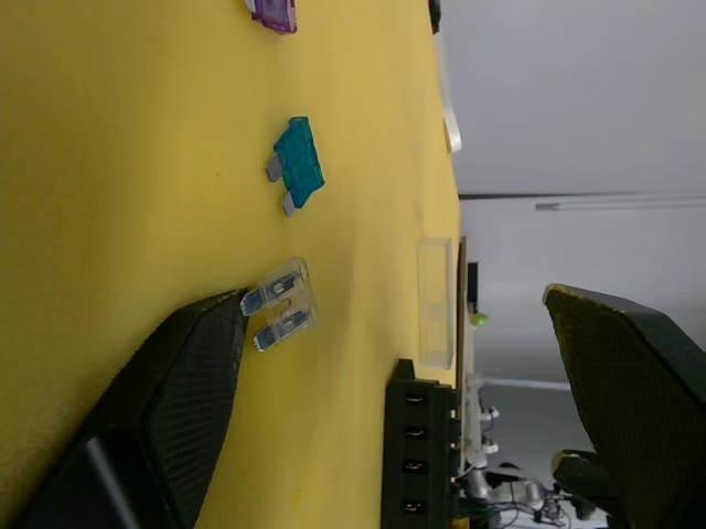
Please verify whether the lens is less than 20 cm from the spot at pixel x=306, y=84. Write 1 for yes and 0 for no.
1
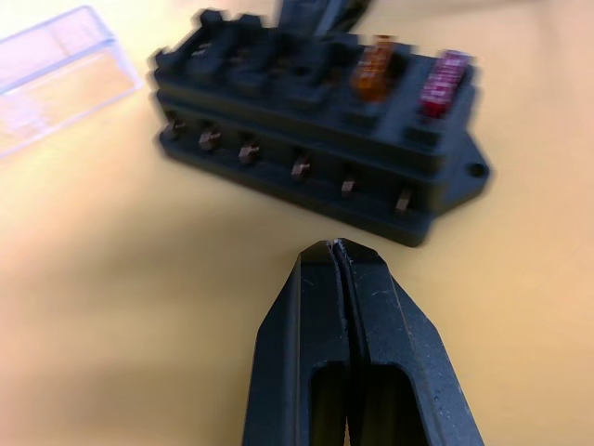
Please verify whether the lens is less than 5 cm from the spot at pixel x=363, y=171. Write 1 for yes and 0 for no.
0
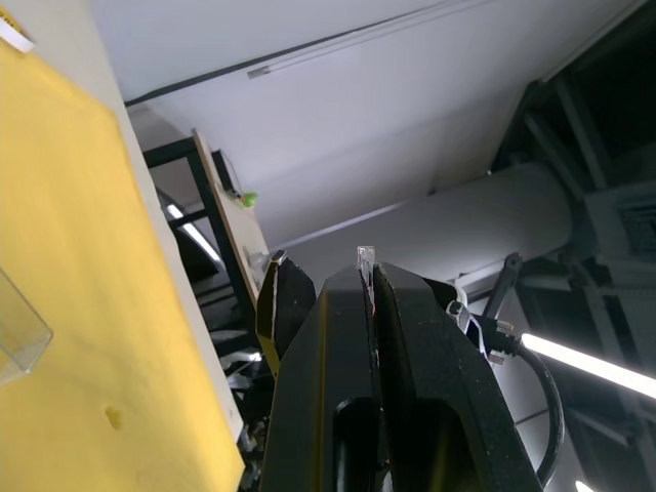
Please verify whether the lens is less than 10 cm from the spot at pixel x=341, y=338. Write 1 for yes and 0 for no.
1
